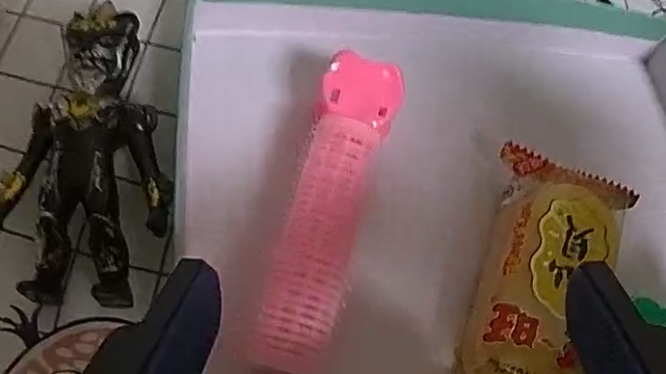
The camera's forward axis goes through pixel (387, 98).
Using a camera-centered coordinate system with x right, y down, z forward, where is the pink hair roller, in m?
(-0.015, 0.030, 0.171)
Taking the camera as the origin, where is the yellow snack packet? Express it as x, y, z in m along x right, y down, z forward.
(0.051, 0.047, 0.179)
